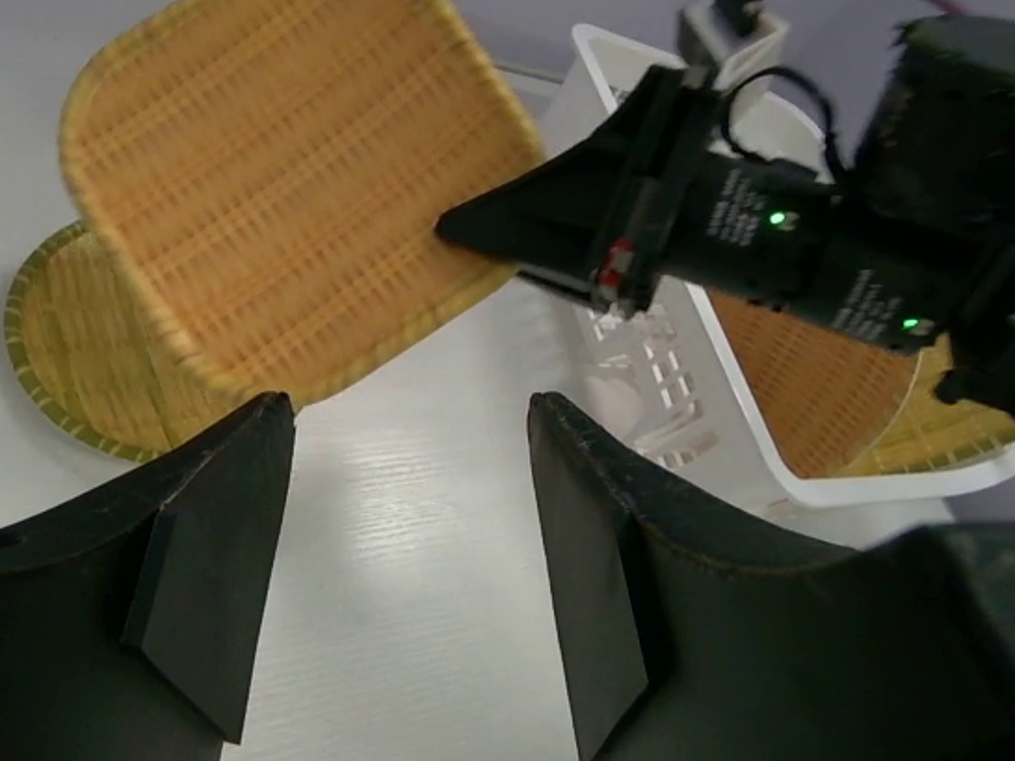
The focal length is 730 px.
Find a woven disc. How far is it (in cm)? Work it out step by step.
Position in the image: (268, 146)
Edge pixels: (128, 280), (480, 50)
Span in pixels = sqrt((480 - 128)^2 + (280 - 50)^2) = 420 px
Real span ≈ 19.2 cm
Depth = focal length * real span / span in pixels = 730 * 19.2 / 420 = 33.4 cm
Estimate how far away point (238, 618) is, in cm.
11.0
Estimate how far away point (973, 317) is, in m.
0.258
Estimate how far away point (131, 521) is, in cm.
8.1
